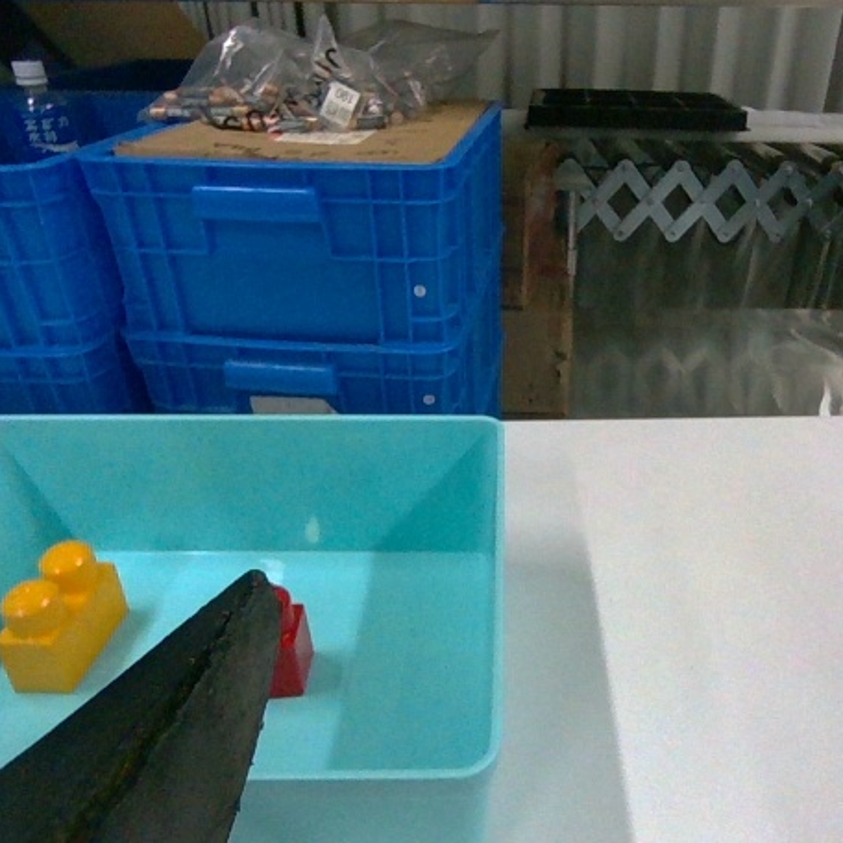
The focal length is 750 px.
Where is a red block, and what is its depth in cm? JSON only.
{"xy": [294, 653], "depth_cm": 37.6}
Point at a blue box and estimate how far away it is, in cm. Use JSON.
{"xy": [250, 250], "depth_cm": 63.8}
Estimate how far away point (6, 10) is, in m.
1.30
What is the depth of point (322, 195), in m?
0.61
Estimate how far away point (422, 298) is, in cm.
64.9
